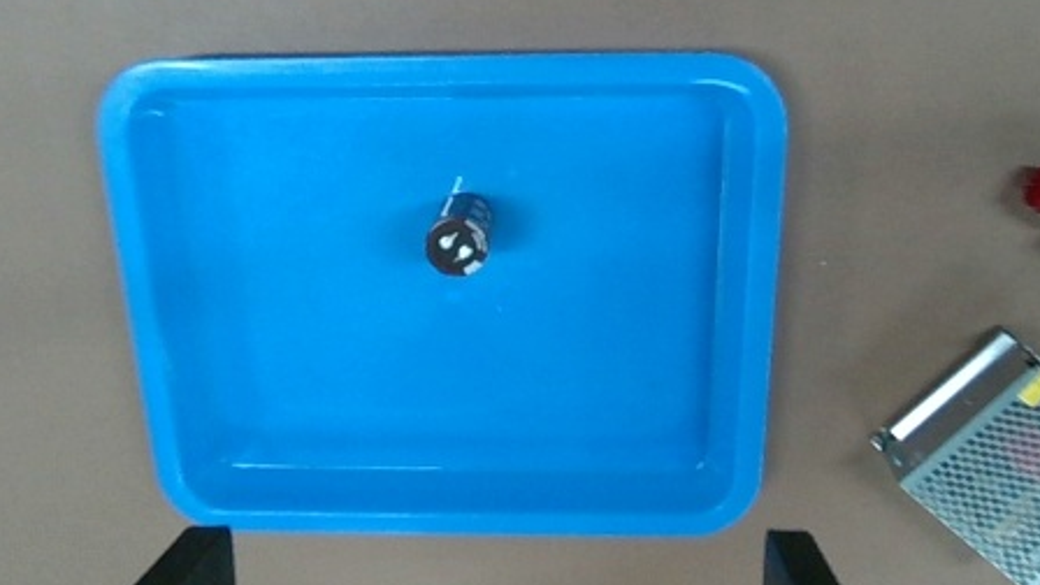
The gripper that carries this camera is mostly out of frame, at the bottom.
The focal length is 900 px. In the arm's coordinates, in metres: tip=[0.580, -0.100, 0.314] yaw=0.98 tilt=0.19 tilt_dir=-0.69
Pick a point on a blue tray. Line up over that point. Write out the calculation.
Blue tray: at (340, 386)
Going straight down, the gripper lands at: (545, 190)
Error right in the picture ~ -0.119 m
Error up in the picture ~ -0.110 m
Picture right, in the arm's axes = (cos(yaw), sin(yaw)) = (cos(0.98), sin(0.98)) = (0.557, 0.830)
Picture up, in the arm's axes = (-sin(yaw), cos(yaw)) = (-0.830, 0.557)
Move = error right * picture right + error up * picture up = -0.119 * (0.557, 0.830) + (-0.110) * (-0.830, 0.557) = (0.025, -0.160) m
Goal = tip + move = (0.580, -0.100) + (0.025, -0.160) = (0.605, -0.260) m
Distance to move = sqrt(0.025**2 + (-0.160)**2) = 0.162 m
Lined up before moving (within 0.02 m)? 0.162 >= 0.02, so no
